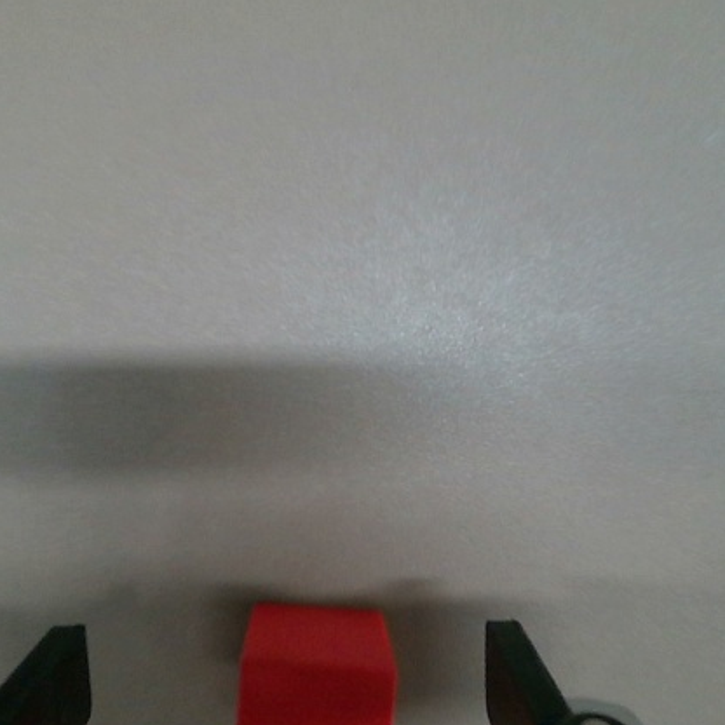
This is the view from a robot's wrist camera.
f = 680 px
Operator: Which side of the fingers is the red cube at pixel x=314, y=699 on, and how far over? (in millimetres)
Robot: right: 7
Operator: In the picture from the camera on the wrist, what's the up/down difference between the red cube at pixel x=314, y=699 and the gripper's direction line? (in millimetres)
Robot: down: 5
